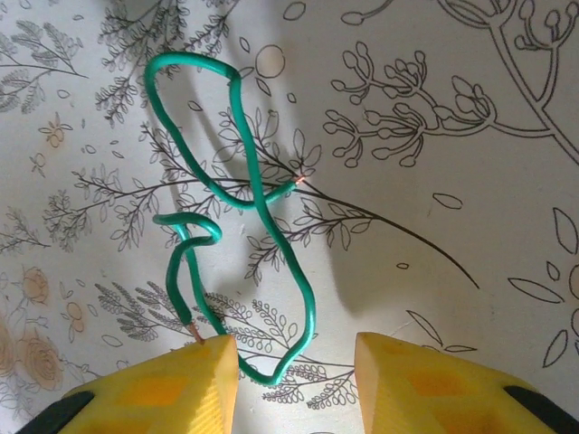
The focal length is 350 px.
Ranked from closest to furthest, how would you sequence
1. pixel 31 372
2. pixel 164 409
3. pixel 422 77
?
pixel 164 409 → pixel 422 77 → pixel 31 372

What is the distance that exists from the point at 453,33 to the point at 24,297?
197 mm

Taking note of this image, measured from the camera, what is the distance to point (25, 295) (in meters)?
0.161

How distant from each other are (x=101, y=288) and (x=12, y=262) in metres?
0.059

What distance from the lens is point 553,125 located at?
2.87 inches

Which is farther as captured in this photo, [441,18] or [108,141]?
[108,141]

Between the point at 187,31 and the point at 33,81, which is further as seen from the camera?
the point at 33,81

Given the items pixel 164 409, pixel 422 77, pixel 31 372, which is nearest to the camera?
pixel 164 409

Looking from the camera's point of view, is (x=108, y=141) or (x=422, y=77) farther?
(x=108, y=141)

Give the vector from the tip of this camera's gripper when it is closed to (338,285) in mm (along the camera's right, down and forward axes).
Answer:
(12, -17, 5)

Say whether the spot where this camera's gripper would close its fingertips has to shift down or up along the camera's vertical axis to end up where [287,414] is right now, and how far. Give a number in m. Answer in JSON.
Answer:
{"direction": "down", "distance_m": 0.028}

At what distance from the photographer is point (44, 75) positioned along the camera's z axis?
0.435 ft

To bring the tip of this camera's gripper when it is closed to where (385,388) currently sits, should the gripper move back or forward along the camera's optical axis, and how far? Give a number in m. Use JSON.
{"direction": "back", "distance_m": 0.027}

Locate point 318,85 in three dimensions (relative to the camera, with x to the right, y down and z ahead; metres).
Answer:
(0.007, -0.034, 0.091)

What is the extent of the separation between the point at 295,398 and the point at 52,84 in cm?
14.2

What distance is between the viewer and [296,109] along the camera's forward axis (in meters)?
0.095

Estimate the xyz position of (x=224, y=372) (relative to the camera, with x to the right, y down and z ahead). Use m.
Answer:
(-0.015, 0.035, 0.079)

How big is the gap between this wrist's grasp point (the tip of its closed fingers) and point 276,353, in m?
0.019

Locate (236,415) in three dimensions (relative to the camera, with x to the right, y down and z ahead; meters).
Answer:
(-0.019, 0.069, 0.121)

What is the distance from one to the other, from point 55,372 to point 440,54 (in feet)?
0.648

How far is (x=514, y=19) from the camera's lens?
0.238 ft

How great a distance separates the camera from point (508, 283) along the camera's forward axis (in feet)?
0.265

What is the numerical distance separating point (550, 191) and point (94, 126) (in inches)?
5.49

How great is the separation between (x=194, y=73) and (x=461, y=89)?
7.4 cm

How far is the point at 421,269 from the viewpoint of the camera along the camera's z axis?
3.48 inches

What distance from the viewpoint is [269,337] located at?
11.0cm

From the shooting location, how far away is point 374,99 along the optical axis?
86mm
